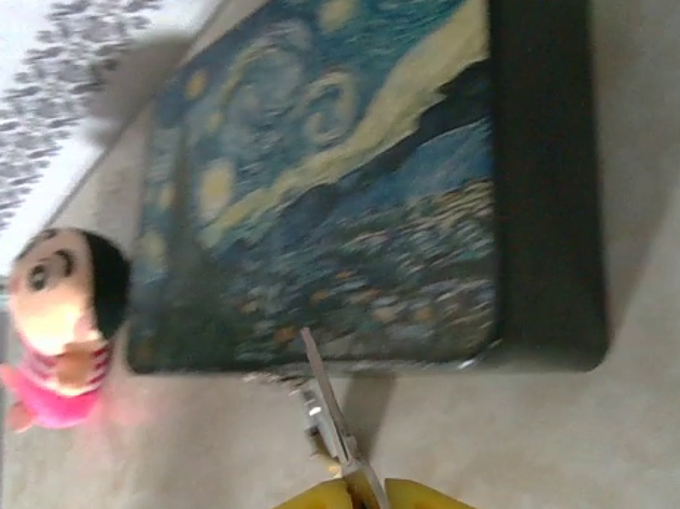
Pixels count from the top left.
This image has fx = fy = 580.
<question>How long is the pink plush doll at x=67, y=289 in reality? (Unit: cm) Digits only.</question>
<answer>17.7</answer>
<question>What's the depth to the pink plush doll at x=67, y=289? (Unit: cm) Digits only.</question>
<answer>45.9</answer>
